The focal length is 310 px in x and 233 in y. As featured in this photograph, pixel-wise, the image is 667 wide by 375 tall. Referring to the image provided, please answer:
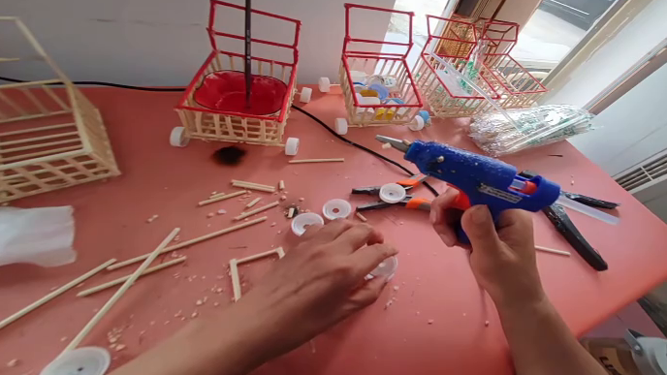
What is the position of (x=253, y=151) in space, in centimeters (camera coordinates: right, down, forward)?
(-9.6, -6.3, 42.9)

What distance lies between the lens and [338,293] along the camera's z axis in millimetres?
248

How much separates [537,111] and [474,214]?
0.41 metres

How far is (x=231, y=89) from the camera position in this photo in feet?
1.36

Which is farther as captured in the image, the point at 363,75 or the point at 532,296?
the point at 363,75

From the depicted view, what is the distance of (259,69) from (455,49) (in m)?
0.42

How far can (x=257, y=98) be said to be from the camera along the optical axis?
1.351 ft

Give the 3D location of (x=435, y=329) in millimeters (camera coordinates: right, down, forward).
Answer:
(98, 177, 304)

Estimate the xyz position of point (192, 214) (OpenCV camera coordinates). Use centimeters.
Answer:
(-13.5, 3.3, 37.0)

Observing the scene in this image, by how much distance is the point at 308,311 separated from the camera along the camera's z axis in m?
0.24

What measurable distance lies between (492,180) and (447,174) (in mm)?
28

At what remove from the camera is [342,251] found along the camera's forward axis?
0.859 ft

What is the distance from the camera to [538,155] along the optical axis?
47.4 cm

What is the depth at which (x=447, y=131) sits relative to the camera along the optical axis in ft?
1.60

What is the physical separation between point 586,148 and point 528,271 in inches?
21.34

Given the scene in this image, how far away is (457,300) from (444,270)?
3.8cm

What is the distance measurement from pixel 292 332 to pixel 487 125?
39.5cm

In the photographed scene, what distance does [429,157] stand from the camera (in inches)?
7.11

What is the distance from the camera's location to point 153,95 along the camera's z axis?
0.45 metres
